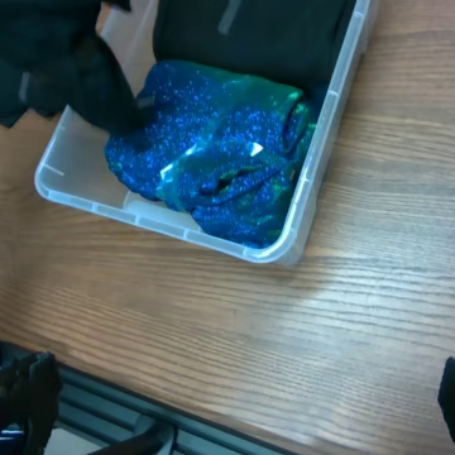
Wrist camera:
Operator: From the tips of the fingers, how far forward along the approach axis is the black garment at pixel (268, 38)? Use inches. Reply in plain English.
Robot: Looks like 15.0 in.
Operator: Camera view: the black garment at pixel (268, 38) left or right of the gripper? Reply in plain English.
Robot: Right, as far as I can tell.
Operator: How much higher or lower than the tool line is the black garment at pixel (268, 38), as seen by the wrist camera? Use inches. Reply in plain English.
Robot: Move 2.8 in up.
